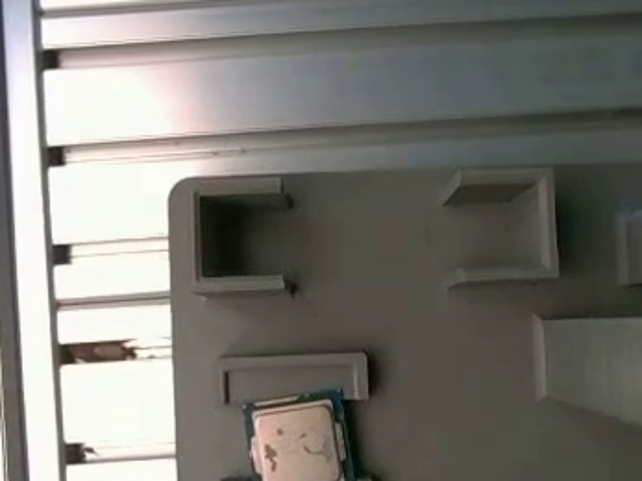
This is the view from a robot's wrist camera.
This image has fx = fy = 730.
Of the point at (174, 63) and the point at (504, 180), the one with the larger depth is the point at (174, 63).
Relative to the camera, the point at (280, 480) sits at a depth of 0.27 m.
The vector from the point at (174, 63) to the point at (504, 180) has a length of 0.14 m.
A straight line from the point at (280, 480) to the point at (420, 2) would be 0.20 m long.
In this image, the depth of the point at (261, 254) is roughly 0.29 m.
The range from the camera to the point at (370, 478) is 0.27 m.
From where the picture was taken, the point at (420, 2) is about 0.31 m away.
